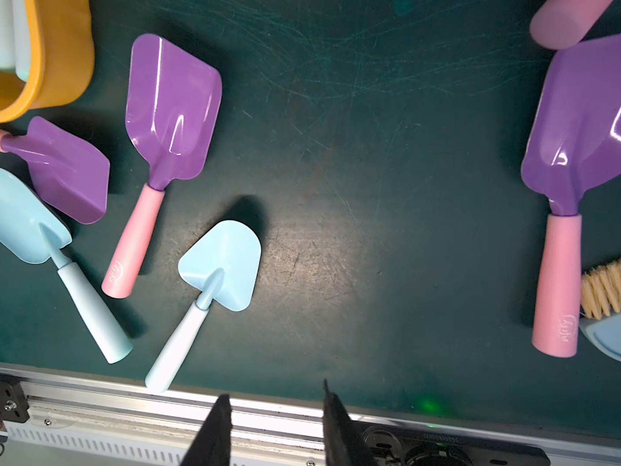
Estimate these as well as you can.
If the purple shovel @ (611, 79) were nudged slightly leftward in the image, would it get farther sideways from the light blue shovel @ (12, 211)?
no
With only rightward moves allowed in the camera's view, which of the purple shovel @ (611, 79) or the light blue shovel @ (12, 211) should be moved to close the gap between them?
the light blue shovel
